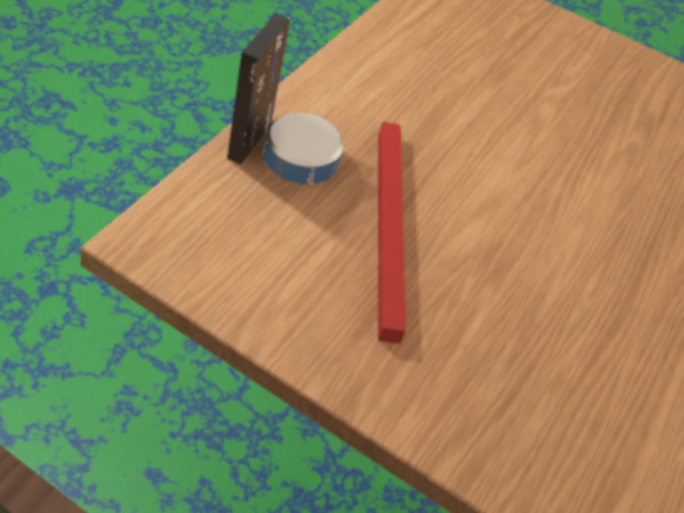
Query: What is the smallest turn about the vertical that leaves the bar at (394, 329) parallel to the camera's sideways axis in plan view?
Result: ~88°
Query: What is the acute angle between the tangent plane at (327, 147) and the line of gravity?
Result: ~89°
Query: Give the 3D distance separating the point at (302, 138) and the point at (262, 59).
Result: ~113 mm
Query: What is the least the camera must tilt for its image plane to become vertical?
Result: ~48°
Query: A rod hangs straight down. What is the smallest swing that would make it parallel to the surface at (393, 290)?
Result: ~90°
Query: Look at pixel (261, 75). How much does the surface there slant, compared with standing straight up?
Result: ~1°
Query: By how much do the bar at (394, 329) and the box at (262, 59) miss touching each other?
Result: ~125 mm
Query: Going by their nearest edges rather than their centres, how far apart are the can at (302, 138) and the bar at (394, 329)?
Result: ~45 mm
